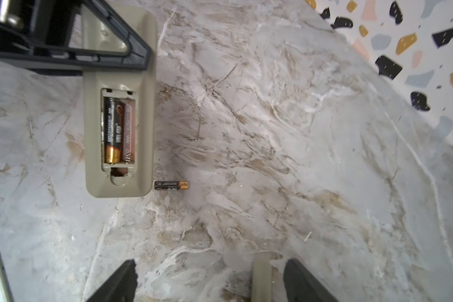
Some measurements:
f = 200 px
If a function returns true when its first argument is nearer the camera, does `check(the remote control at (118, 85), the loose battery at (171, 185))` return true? Yes.
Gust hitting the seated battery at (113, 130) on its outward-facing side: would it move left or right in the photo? Right.
